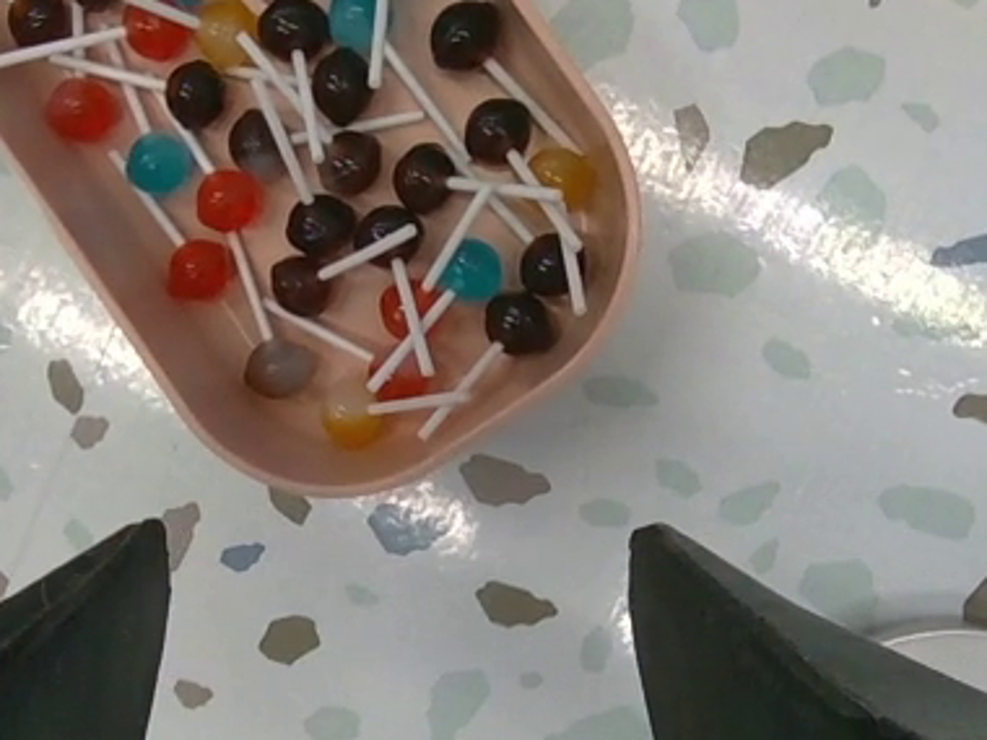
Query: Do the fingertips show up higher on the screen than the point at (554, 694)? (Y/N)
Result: Y.
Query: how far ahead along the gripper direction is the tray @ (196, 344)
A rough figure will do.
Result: Around 8 cm.
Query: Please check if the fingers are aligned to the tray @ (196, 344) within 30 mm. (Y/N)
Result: N.
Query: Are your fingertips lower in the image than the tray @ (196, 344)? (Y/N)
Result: Y.
